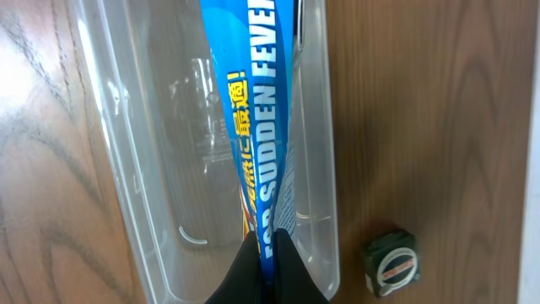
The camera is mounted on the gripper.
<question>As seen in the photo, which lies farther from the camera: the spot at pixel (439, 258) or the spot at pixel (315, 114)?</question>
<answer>spot at pixel (439, 258)</answer>
